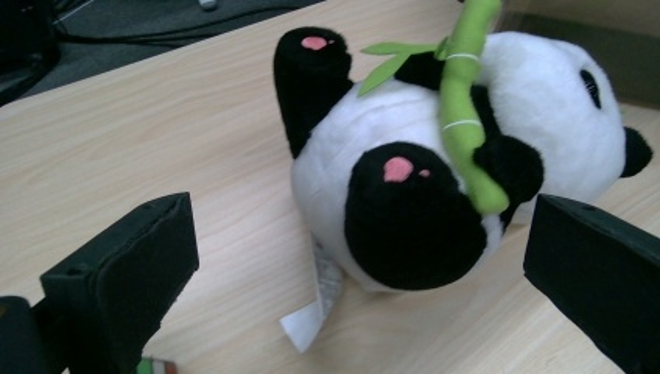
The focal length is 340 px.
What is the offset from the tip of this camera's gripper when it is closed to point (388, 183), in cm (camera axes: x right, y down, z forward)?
(1.3, -0.9, 1.7)

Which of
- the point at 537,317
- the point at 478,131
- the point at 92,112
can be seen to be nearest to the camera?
the point at 478,131

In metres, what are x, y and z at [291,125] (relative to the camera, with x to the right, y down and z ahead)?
(-0.024, -0.038, 0.209)

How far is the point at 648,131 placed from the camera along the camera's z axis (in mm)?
306

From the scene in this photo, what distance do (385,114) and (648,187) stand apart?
255 millimetres

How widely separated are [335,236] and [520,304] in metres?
0.14

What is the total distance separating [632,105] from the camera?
0.32 meters

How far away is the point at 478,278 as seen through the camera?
9.35 inches

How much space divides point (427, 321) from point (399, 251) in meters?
0.10

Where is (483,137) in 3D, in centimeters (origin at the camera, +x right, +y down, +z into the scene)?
(7.4, -2.4, 16.2)

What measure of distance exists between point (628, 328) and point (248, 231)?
227mm

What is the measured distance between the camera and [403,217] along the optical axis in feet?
0.43

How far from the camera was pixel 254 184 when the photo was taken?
28.0 cm

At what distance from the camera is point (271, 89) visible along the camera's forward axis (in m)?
0.34

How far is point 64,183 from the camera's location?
0.28 metres

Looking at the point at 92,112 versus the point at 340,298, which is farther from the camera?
the point at 92,112

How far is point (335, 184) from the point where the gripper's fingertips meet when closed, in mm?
70

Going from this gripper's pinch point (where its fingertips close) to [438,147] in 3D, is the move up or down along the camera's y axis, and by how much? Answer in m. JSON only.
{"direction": "up", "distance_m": 0.028}

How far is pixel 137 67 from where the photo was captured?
35.9 cm

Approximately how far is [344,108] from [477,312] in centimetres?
16.1

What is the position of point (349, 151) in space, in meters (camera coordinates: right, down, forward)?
(0.010, -0.019, 0.180)

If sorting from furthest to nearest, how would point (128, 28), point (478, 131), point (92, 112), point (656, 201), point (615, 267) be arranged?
1. point (128, 28)
2. point (92, 112)
3. point (656, 201)
4. point (478, 131)
5. point (615, 267)

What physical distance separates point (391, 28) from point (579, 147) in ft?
0.90

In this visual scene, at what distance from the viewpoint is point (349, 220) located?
146 mm

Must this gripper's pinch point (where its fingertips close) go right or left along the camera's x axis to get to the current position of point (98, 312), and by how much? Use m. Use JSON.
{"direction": "left", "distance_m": 0.049}

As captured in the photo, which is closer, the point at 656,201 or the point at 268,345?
the point at 268,345

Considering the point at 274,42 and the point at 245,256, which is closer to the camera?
the point at 245,256
